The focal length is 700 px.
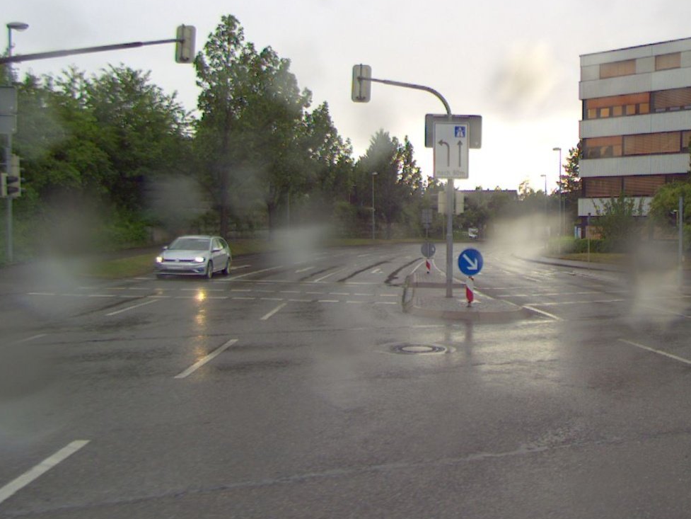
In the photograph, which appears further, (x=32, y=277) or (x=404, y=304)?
(x=32, y=277)

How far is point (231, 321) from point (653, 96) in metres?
49.1

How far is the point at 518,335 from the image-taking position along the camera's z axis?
48.4 ft

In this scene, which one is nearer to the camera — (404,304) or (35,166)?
(404,304)

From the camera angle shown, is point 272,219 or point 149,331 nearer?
point 149,331

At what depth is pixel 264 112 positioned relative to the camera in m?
42.7

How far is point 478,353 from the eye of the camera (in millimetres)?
15127

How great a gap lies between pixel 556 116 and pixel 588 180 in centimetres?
4092

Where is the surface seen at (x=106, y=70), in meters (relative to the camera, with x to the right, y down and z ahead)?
(-12.68, -9.85, 39.77)

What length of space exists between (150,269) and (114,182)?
54.6 feet

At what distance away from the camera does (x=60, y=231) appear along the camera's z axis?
1233 inches

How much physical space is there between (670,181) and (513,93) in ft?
102

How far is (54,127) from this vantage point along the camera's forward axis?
36.4 m

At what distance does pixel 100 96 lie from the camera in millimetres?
39626

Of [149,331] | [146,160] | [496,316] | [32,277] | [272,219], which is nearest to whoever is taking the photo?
[149,331]

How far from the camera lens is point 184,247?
2457 cm

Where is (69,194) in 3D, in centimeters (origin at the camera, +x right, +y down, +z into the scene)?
(-1375, -320, 3777)

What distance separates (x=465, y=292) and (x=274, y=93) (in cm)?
2492

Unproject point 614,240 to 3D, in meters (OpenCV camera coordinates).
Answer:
(19.53, -1.30, 48.47)

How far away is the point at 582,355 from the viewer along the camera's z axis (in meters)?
9.26

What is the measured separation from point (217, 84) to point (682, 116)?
34.7 metres

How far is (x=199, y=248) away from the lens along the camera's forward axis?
2460cm

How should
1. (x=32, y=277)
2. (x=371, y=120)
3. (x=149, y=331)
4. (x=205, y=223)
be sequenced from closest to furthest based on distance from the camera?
(x=149, y=331) < (x=371, y=120) < (x=32, y=277) < (x=205, y=223)
